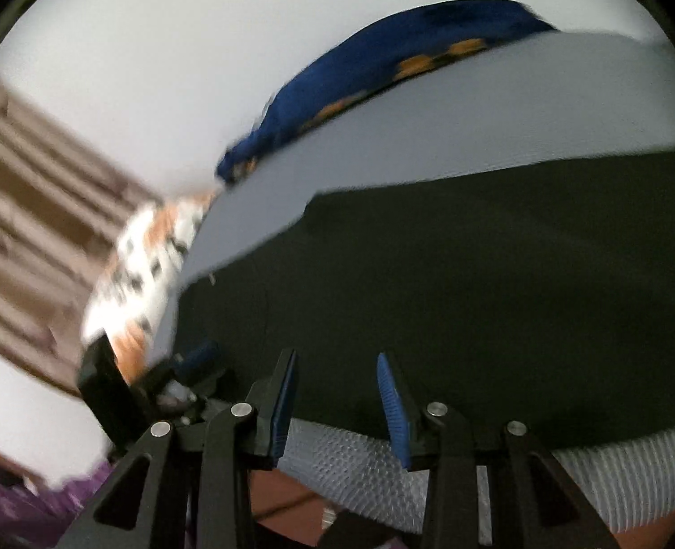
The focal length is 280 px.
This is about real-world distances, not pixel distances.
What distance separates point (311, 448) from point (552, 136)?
0.34 meters

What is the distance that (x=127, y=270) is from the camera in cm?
68.3

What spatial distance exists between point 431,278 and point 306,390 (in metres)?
0.13

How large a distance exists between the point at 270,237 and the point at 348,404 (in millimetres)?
239

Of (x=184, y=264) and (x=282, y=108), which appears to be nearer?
(x=282, y=108)

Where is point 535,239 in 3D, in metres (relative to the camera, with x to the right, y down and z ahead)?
(0.127, -0.023, 0.144)

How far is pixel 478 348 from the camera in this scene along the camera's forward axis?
143 millimetres

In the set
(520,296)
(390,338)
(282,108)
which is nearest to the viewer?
(520,296)

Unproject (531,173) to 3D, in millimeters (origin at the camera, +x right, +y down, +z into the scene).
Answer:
(148, -79, 164)

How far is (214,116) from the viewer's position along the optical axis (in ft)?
2.03

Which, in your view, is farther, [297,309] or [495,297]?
[297,309]

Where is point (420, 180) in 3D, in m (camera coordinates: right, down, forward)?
(0.076, -0.086, 0.237)

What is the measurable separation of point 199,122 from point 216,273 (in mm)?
561

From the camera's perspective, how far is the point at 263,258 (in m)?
0.33

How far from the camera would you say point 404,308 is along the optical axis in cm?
18.8

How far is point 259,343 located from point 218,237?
362mm

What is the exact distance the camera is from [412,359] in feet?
0.55

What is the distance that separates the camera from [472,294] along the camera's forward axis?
0.16 meters

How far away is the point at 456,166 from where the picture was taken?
0.751ft

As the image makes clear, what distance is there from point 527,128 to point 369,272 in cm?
21.1

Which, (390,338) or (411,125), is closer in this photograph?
(390,338)

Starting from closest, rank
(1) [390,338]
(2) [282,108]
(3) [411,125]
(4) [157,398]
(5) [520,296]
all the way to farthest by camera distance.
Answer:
(5) [520,296] → (1) [390,338] → (4) [157,398] → (3) [411,125] → (2) [282,108]

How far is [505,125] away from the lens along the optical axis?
0.686ft
